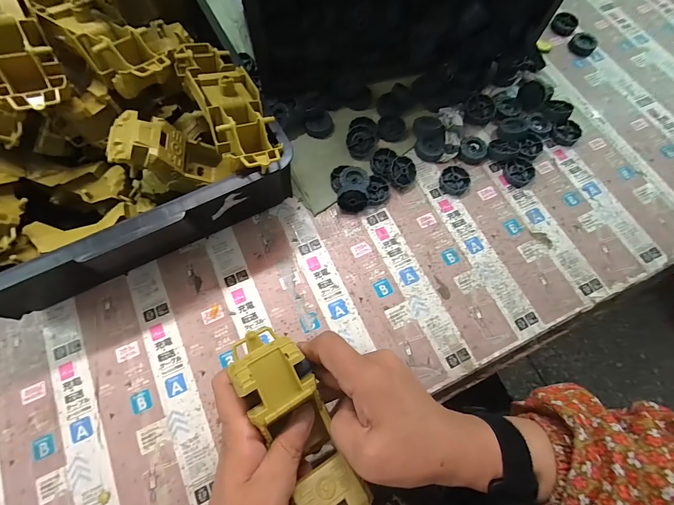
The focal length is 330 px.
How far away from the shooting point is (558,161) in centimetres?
46.0

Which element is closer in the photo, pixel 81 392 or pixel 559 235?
pixel 81 392

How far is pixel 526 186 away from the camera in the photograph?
0.447 m

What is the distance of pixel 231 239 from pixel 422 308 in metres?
0.247

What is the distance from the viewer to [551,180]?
0.450 m

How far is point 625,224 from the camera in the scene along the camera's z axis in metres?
0.422

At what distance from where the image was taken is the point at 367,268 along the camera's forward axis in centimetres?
40.0

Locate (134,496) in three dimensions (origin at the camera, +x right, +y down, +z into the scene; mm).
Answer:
(-194, 234, 307)

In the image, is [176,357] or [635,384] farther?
[635,384]

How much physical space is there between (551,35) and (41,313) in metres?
0.825

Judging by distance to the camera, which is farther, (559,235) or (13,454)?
(559,235)

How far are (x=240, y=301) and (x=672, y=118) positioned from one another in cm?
64.7

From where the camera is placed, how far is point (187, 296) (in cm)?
37.5

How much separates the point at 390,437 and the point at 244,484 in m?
0.102

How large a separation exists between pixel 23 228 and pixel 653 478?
1.867ft

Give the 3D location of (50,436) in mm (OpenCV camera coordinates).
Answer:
(-286, 185, 320)

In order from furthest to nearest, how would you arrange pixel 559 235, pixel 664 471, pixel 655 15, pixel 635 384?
pixel 635 384 → pixel 655 15 → pixel 559 235 → pixel 664 471

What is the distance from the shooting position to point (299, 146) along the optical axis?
1.477ft

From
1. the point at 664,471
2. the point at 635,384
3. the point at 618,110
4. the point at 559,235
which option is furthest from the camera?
the point at 635,384

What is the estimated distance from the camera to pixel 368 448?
21.3cm

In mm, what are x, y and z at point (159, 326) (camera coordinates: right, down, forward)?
(-200, 83, 363)

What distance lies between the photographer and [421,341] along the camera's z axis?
373 mm

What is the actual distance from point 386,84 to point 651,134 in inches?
15.00
